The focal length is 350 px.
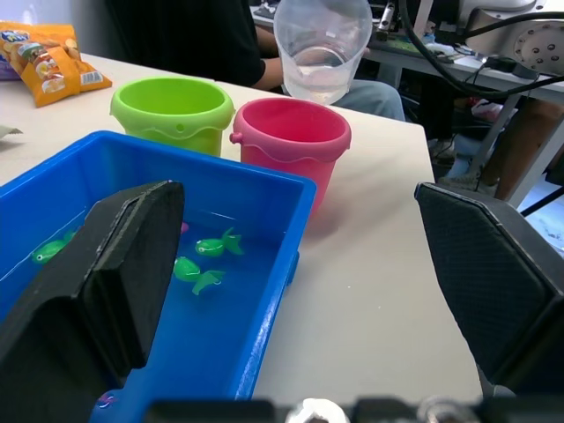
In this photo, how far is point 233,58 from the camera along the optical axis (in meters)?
0.84

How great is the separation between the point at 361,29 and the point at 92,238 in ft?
1.20

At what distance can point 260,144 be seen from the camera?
0.30 meters

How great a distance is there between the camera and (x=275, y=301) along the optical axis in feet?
0.60

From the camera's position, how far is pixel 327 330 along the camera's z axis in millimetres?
251

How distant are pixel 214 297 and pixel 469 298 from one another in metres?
0.20

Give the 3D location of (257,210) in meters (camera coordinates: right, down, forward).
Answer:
(-0.018, -0.001, 0.281)

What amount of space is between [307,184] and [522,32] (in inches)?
9.78

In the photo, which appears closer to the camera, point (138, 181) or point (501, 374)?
point (501, 374)

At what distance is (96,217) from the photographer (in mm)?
67

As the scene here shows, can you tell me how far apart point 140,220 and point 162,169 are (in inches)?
9.33

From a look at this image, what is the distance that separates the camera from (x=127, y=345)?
6.5 centimetres

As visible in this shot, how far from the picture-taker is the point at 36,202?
0.24 meters

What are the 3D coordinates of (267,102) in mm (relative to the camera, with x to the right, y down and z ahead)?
(-13, -114, 360)

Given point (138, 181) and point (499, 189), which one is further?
point (499, 189)

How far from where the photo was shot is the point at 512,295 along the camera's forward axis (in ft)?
0.20

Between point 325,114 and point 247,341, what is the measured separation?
0.879ft

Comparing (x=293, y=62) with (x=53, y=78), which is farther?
(x=53, y=78)

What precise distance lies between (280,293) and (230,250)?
0.11m

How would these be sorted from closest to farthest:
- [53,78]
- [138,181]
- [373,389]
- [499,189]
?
[373,389]
[138,181]
[53,78]
[499,189]

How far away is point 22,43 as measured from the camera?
494 millimetres

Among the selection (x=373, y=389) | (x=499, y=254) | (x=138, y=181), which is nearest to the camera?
(x=499, y=254)

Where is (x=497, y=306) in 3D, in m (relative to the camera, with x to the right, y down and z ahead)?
(0.042, 0.018, 0.065)
